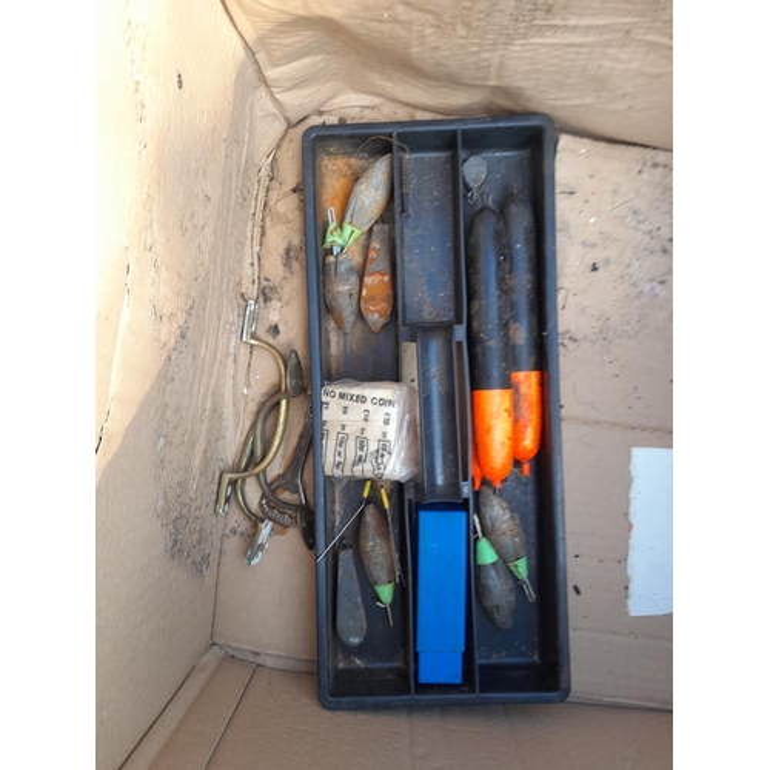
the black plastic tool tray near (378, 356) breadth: 16.7 centimeters
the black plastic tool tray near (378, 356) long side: 39.5 centimeters
